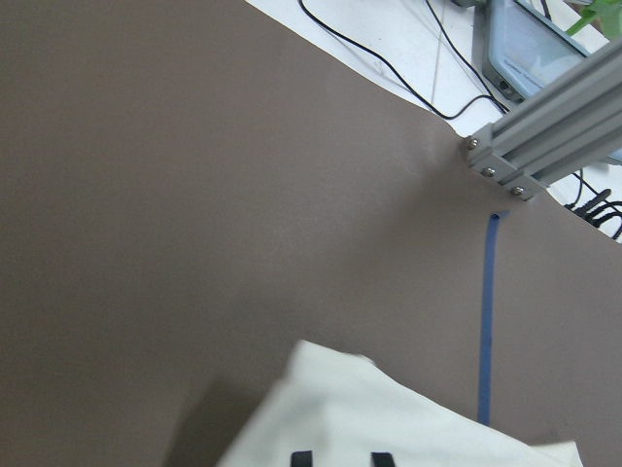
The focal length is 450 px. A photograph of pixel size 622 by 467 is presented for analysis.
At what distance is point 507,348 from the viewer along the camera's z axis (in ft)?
1.007

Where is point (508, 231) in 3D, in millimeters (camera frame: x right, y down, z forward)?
(155, -4, 355)

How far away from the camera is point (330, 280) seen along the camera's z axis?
257 millimetres

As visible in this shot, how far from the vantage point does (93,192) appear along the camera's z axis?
21.0 cm

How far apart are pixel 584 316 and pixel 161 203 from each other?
336 mm

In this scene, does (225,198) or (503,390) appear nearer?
(225,198)

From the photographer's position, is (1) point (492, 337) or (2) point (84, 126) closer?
(2) point (84, 126)

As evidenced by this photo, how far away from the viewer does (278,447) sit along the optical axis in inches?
8.09

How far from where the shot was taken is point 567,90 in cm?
29.2

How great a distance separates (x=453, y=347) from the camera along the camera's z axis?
0.283 meters

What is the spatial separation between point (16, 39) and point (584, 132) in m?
0.341

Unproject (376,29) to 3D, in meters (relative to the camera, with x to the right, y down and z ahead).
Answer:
(0.079, -0.251, 0.551)

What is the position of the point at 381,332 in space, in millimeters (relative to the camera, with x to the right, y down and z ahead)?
(40, 55, 260)

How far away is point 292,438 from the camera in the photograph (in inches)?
8.25

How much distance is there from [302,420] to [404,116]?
23.4cm

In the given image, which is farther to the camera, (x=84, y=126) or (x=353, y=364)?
(x=353, y=364)

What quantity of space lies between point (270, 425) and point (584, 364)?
0.262 metres

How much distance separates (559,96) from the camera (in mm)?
294

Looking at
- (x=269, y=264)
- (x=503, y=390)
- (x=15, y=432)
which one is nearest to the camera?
(x=15, y=432)

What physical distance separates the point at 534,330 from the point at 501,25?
1.694ft

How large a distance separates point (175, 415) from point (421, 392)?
138 mm

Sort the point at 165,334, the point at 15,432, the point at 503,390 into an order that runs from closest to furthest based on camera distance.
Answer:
the point at 15,432, the point at 165,334, the point at 503,390

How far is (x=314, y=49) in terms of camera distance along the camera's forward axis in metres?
0.324
